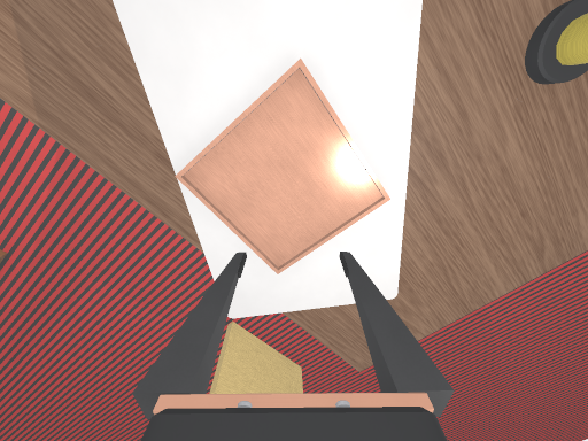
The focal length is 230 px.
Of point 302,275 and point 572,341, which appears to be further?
point 572,341

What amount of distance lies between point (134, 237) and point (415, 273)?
137.5 cm

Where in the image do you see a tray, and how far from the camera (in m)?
(285, 172), 0.358 m

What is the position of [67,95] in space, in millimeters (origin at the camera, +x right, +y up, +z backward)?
(-304, 167, -307)

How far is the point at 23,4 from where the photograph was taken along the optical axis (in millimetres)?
266

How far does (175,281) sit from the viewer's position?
4.591 feet

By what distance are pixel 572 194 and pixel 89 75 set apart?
766mm

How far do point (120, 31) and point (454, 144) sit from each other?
47.7 cm

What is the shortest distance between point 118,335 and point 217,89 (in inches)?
76.91

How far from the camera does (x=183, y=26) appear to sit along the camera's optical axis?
279 mm

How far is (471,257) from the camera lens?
445 millimetres

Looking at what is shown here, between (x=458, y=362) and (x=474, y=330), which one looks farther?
(x=458, y=362)

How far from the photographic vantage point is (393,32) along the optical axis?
28.8cm

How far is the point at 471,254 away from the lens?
0.441 metres

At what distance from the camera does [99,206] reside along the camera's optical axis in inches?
46.25

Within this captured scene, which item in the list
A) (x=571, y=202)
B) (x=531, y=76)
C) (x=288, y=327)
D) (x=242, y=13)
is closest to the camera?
(x=242, y=13)

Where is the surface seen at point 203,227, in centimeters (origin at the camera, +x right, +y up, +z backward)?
(-15.7, -1.3, -39.8)

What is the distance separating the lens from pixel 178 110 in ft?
1.045
